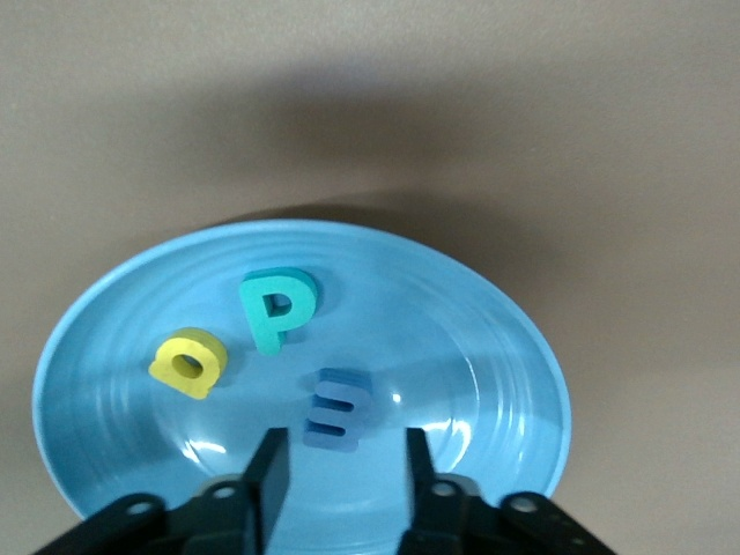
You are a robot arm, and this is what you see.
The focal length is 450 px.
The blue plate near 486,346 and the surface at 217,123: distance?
12.0 cm
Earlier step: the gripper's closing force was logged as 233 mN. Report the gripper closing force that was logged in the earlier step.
The logged closing force was 233 mN.
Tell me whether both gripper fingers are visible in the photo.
Yes, both are visible.
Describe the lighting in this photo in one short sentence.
The light comes from overhead, leaving bright reflections on the shiny dish and a soft shadow on the surface behind it.
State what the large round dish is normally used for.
It is normally used for holding or serving food.
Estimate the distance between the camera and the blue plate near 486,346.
16.7 cm
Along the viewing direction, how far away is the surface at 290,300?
15.3 cm
